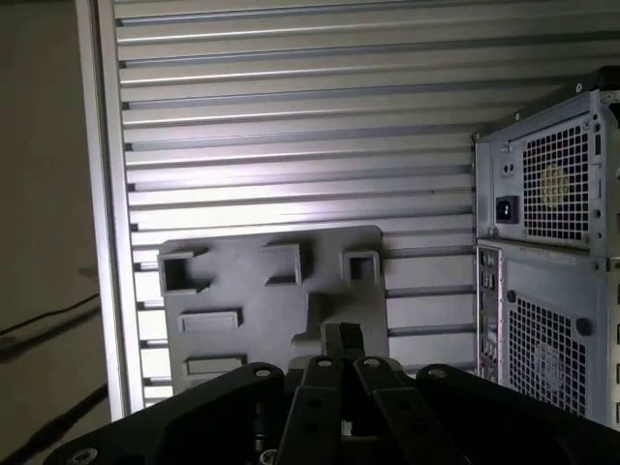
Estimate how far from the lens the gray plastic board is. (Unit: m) 0.375 metres
